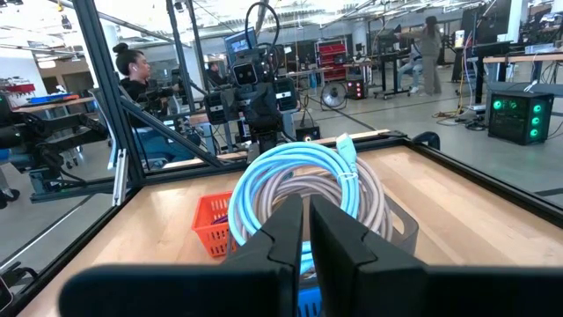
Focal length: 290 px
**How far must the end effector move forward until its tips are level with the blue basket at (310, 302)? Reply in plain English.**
0.108 m forward.

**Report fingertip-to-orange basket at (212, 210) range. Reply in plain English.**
It's 0.407 m.

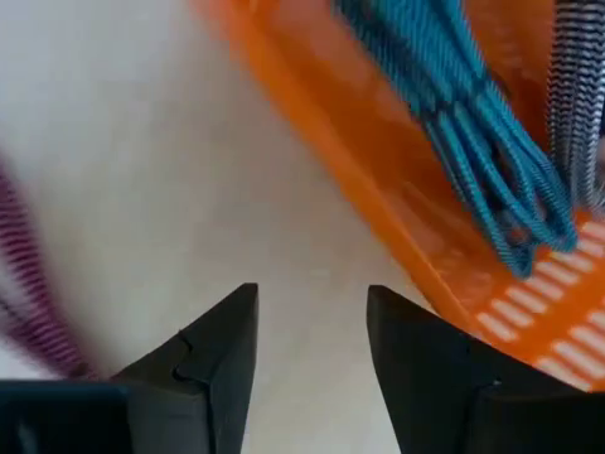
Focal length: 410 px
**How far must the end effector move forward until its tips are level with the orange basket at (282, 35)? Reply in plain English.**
0.033 m forward.

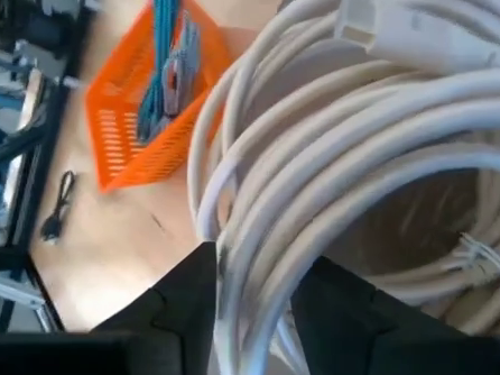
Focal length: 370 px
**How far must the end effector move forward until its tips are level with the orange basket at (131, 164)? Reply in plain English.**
0.186 m forward.

